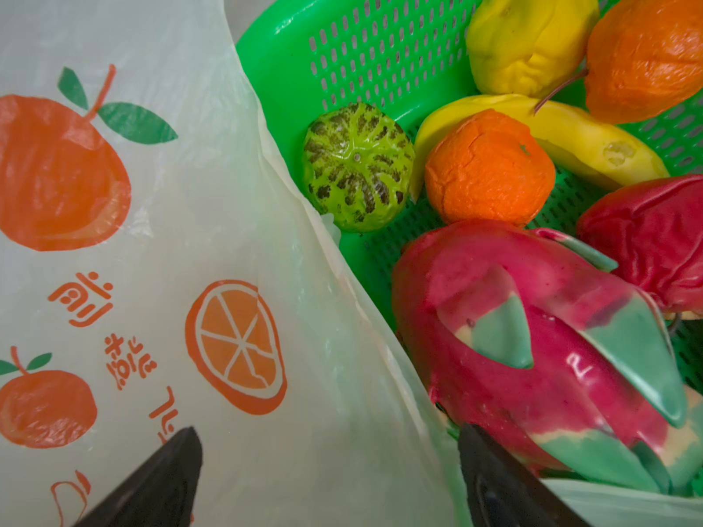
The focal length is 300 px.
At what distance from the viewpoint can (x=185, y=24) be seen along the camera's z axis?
0.126 meters

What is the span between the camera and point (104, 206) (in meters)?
0.131

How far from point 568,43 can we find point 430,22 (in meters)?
0.082

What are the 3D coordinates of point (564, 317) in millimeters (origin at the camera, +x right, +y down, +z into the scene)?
(74, 18, 108)

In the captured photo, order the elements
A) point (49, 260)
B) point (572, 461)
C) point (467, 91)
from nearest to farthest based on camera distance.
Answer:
1. point (572, 461)
2. point (49, 260)
3. point (467, 91)

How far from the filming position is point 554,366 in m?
0.107

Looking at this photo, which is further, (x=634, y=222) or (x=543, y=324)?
(x=634, y=222)

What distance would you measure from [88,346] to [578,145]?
29.8 centimetres

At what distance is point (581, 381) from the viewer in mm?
104

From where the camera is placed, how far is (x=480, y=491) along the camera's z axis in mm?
80

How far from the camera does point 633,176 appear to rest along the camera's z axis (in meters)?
0.188

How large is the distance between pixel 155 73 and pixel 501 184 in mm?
174

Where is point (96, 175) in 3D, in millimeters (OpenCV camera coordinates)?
(-116, -37, 127)

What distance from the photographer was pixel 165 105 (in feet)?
0.419

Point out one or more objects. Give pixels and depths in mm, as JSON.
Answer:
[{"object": "dragon fruit", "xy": [530, 341], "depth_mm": 110}]

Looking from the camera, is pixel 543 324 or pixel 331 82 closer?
pixel 543 324

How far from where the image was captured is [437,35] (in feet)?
0.711

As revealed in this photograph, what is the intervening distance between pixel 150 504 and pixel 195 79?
0.482 feet
